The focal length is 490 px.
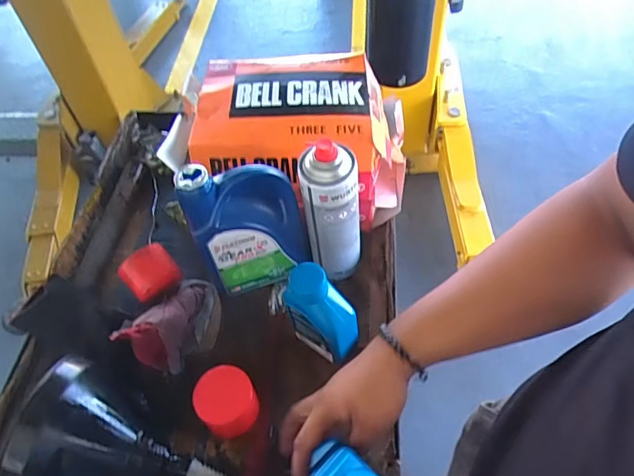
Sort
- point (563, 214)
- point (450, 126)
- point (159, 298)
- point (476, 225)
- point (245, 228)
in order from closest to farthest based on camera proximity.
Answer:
point (563, 214), point (245, 228), point (159, 298), point (476, 225), point (450, 126)

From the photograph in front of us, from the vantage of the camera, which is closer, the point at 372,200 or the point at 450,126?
the point at 372,200

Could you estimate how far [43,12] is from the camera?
61.18 inches

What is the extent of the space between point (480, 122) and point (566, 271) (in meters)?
1.468

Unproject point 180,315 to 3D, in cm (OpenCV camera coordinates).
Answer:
(-16.7, 9.5, 60.6)

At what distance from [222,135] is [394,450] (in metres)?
0.410

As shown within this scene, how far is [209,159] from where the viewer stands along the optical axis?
617 millimetres

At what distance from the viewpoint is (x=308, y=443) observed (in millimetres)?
447

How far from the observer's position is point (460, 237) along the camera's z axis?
1.512m

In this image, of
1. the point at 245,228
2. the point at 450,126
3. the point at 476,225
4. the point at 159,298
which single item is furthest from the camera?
the point at 450,126

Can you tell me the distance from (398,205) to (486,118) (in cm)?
128.5

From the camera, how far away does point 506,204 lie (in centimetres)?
159.6

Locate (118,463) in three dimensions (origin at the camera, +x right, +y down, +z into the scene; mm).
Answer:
(-198, 225, 496)

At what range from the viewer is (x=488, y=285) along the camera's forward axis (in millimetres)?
425

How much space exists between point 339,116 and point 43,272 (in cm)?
131.7

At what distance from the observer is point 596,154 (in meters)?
1.702

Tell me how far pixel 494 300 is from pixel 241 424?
30.0 cm

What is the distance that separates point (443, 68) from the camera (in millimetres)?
1788

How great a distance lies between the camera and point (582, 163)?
1.682 m

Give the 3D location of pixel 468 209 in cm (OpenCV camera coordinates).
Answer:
(48.0, -9.1, 154.3)

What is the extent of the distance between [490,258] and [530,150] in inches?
56.36

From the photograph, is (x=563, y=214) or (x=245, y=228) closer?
(x=563, y=214)
